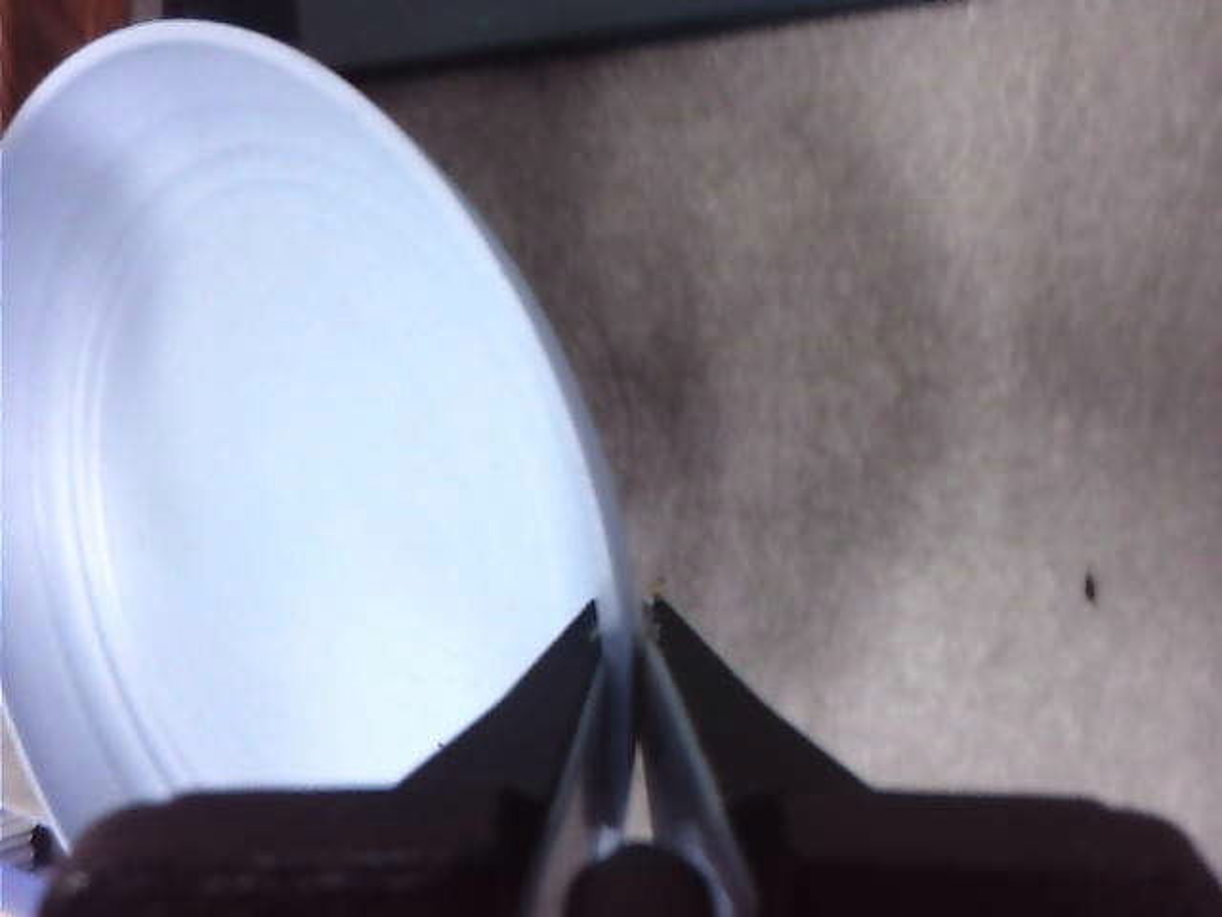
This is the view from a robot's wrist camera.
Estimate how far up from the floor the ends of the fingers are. The tips are 8.2 centimeters up.
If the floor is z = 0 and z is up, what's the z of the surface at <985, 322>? It's 0.0 centimeters up.
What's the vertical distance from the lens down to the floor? It's 19.6 centimeters up.
